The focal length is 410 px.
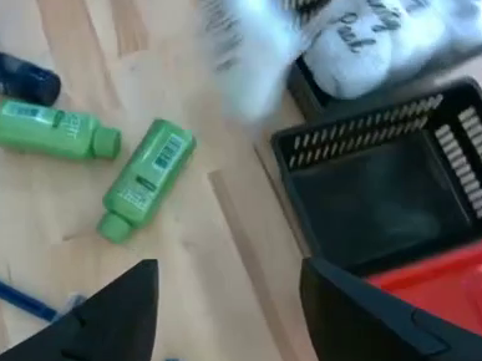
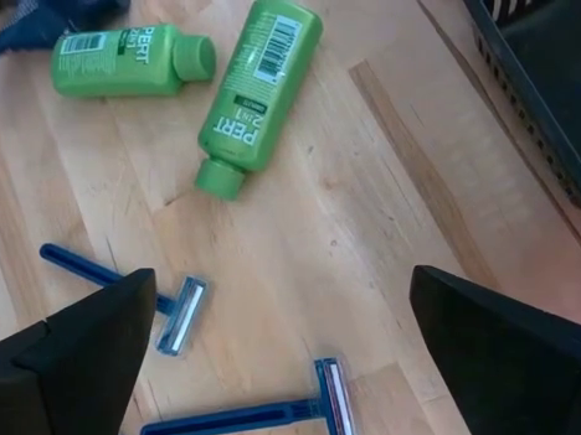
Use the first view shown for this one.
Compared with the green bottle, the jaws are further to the right in the image.
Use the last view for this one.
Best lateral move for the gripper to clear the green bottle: right.
